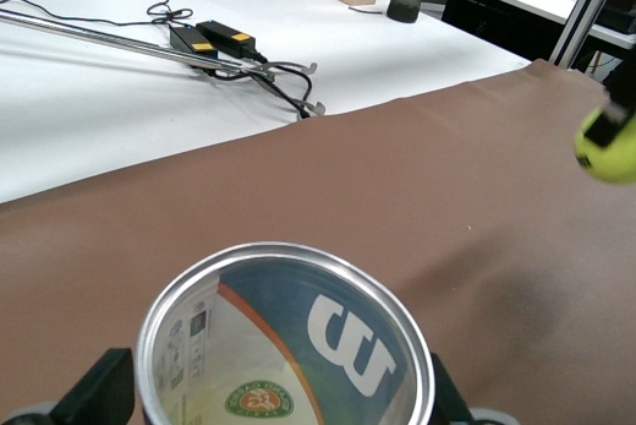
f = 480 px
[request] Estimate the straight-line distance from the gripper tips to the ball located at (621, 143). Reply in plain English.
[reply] The ball located at (621, 143) is 33.5 cm away.
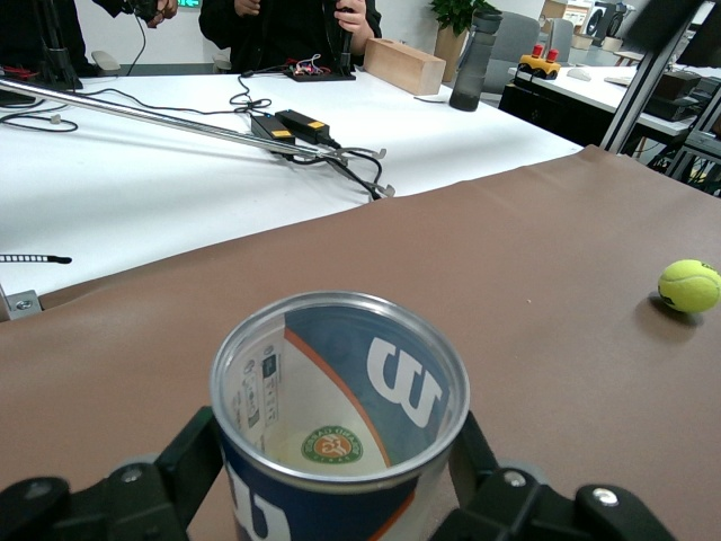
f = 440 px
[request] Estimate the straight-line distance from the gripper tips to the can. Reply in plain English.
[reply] The can is 3.5 cm away.
